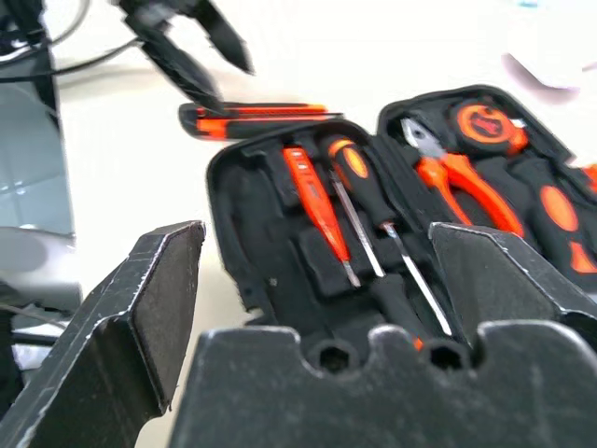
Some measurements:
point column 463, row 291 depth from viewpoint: 9 centimetres
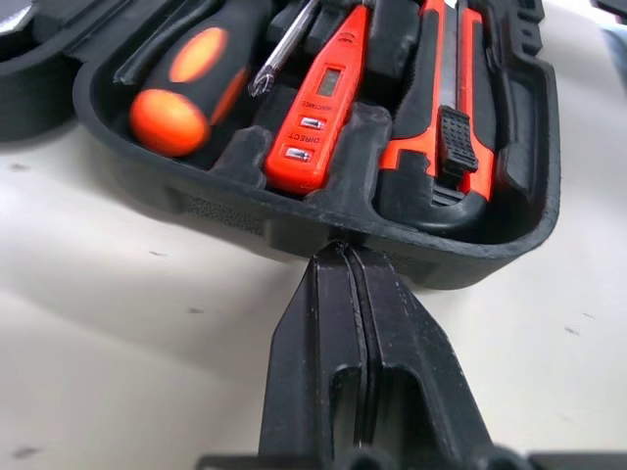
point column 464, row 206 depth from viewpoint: 11 centimetres
